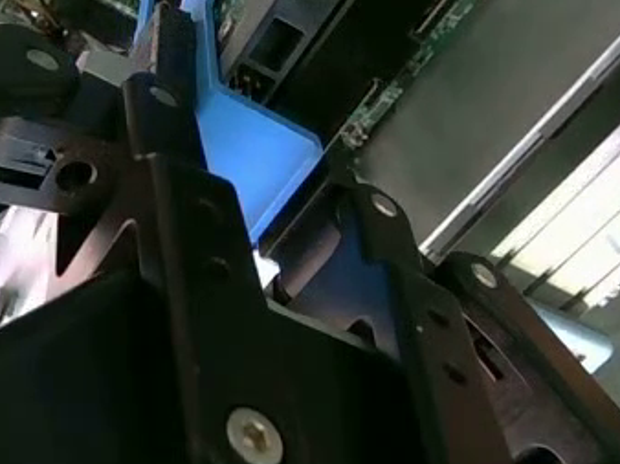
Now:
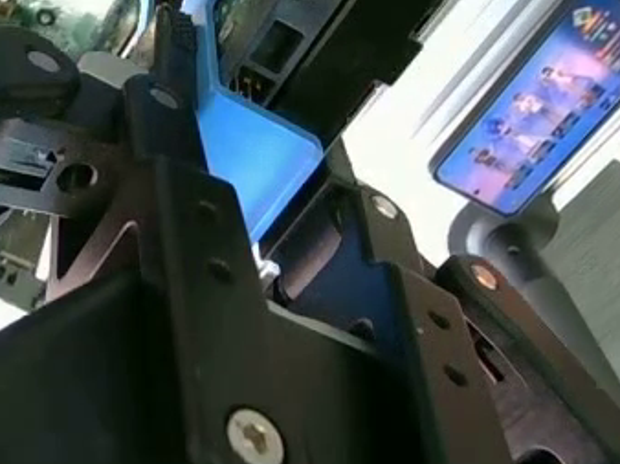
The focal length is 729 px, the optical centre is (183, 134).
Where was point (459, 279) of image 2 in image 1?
on the gripper
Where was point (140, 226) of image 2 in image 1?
on the gripper
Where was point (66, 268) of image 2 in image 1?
on the gripper
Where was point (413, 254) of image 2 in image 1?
on the gripper
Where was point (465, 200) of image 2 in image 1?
out of view
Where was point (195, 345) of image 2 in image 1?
on the gripper
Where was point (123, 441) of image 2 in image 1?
on the gripper
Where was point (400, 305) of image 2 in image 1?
on the gripper
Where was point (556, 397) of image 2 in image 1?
on the gripper
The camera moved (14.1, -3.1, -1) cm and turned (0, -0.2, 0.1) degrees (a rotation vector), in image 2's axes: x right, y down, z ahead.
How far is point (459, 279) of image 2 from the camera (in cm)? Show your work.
In image 1: it moves with the camera, so can't triangulate
Estimated depth ~ 11.5 cm
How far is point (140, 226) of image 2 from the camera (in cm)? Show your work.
In image 1: it moves with the camera, so can't triangulate
Estimated depth ~ 8.9 cm
